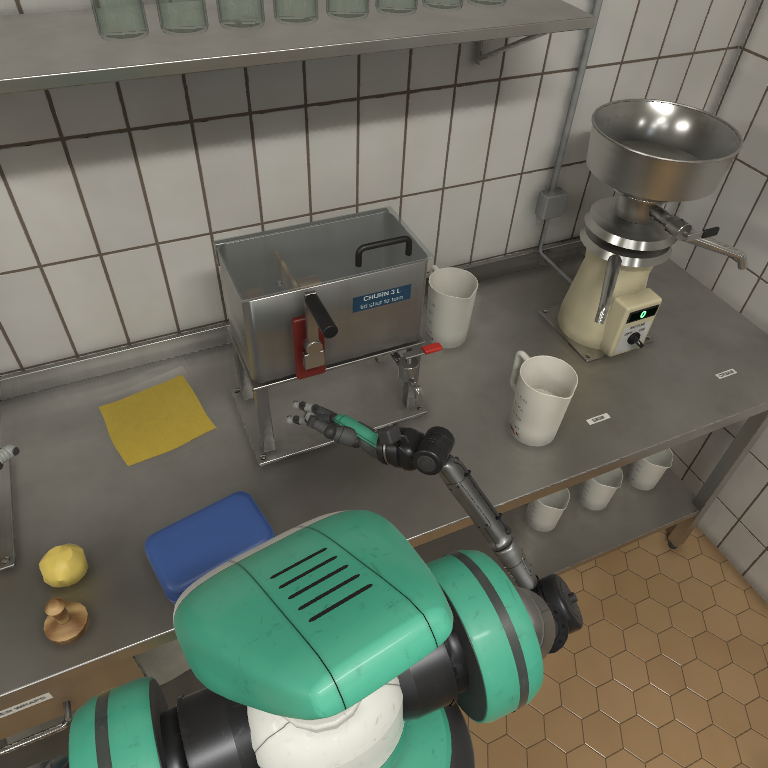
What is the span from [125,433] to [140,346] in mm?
227

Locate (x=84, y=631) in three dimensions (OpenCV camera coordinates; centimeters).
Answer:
(-50.8, 42.0, 107.7)

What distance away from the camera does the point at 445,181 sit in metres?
1.57

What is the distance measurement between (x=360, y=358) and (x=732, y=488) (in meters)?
1.50

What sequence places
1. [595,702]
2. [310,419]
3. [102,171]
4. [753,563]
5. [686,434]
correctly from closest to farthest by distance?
[310,419], [102,171], [686,434], [595,702], [753,563]

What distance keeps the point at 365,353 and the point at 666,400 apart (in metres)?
0.76

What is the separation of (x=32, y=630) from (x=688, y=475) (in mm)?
2061

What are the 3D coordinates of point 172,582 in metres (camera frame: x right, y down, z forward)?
(-0.357, 0.335, 1.071)

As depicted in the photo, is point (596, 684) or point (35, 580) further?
point (596, 684)

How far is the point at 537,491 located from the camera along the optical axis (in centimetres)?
132.6

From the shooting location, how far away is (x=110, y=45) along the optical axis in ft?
3.01

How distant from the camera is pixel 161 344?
151.8 centimetres

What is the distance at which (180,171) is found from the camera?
4.192 ft

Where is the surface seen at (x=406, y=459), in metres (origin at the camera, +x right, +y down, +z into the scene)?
(0.035, 0.118, 0.989)

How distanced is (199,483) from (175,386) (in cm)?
29.5

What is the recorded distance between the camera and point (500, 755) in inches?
68.66

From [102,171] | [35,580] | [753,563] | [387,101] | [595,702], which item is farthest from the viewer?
[753,563]

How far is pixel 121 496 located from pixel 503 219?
118.2 centimetres

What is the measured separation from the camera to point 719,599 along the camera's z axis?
2.09 metres

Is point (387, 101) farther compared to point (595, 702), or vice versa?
point (595, 702)

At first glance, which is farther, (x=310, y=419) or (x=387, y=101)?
(x=387, y=101)

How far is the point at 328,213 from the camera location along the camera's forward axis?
4.885 ft

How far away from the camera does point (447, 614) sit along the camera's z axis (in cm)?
45.2
